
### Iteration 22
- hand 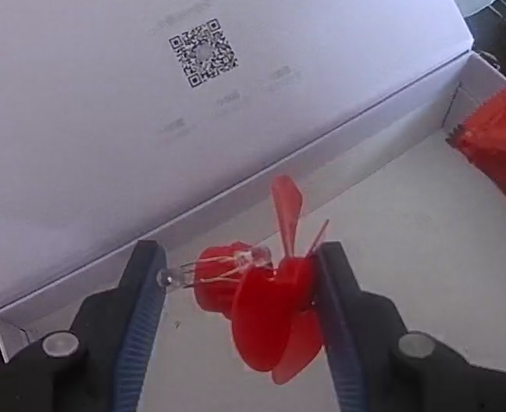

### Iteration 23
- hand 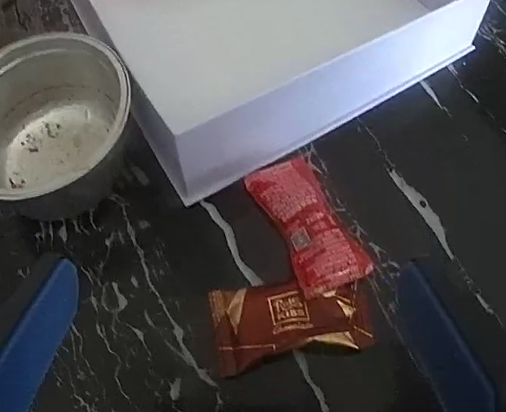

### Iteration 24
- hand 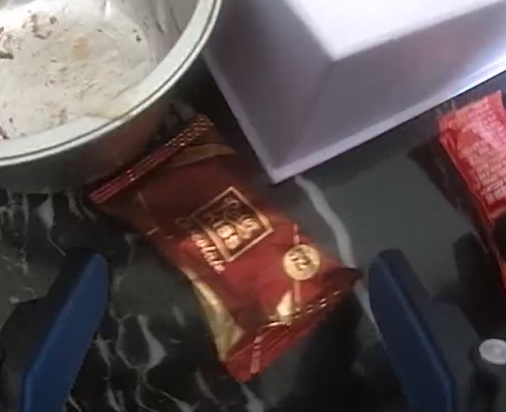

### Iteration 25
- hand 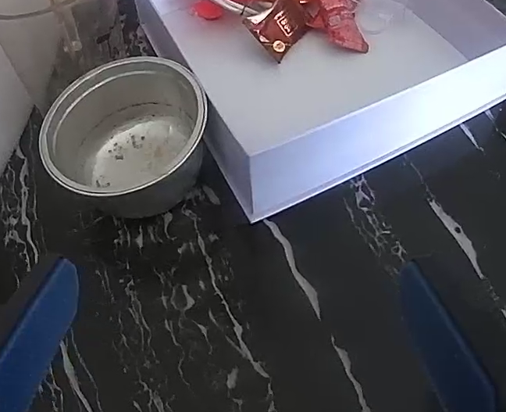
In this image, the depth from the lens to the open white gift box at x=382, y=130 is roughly 27.0 centimetres.
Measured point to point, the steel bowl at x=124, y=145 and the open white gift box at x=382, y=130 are 16.6 centimetres apart.
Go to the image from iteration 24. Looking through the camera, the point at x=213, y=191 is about 12.7 centimetres away.
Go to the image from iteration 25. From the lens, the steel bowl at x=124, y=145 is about 31.0 centimetres away.
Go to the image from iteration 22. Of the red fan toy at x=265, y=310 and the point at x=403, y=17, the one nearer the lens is the red fan toy at x=265, y=310.
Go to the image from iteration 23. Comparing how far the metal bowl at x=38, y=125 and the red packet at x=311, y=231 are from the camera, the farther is the metal bowl.
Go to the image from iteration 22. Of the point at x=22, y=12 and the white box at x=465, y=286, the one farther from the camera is the white box at x=465, y=286.
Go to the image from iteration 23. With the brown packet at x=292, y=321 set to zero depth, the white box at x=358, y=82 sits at 3.8 centimetres.
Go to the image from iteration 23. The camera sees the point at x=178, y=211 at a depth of 24.2 centimetres.
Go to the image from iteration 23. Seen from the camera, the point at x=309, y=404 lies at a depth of 20.1 centimetres.
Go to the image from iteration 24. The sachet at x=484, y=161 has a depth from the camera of 14.2 centimetres.
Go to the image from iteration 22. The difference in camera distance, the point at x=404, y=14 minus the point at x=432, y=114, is -3.6 centimetres.
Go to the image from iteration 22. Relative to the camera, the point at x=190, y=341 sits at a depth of 19.4 centimetres.
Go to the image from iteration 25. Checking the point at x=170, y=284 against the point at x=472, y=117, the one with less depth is the point at x=170, y=284.
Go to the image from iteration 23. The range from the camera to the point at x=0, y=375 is 7.3 centimetres.
